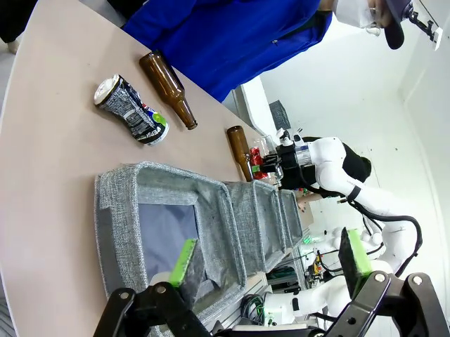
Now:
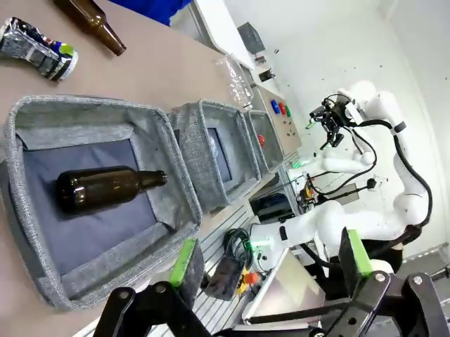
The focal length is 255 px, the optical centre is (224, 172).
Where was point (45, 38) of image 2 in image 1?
[141, 103]
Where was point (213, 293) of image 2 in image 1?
out of view
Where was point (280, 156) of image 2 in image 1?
[300, 233]
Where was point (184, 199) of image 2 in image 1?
[232, 263]
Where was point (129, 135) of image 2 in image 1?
[194, 202]
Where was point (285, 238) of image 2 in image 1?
[297, 309]
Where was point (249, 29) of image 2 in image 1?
[279, 107]
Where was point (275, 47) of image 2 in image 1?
[299, 126]
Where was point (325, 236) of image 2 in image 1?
[334, 308]
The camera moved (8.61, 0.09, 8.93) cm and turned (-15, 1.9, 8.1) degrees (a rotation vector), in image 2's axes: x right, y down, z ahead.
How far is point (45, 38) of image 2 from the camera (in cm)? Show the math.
Match in image 1: (141, 103)
Lens distortion: too large to triangulate
Depth ≈ 26.2 cm
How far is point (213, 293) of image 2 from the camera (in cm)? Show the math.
Match in image 1: out of view, so can't triangulate
Depth ≈ 60.6 cm
